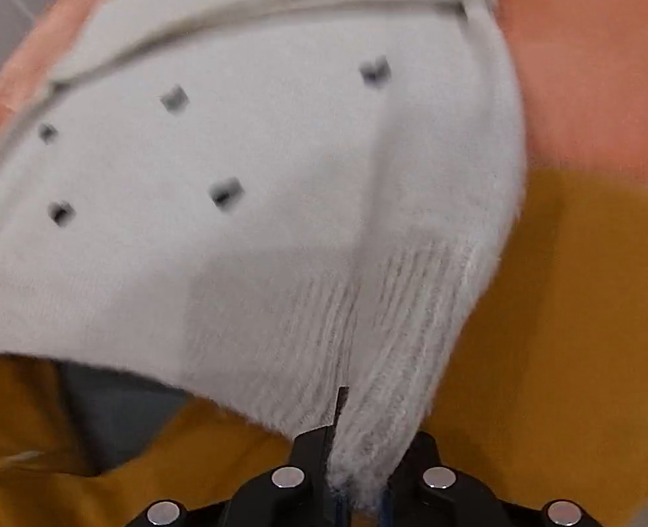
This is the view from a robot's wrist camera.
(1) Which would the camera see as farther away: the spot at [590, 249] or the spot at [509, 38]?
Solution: spot at [509, 38]
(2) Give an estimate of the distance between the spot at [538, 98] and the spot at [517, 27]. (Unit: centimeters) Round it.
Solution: 8
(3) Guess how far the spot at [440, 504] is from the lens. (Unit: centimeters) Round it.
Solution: 7
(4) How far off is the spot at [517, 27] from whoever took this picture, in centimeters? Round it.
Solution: 26
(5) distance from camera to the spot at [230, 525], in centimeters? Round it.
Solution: 6
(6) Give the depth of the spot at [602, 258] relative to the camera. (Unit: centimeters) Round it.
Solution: 15
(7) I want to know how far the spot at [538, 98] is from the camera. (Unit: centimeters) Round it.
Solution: 23
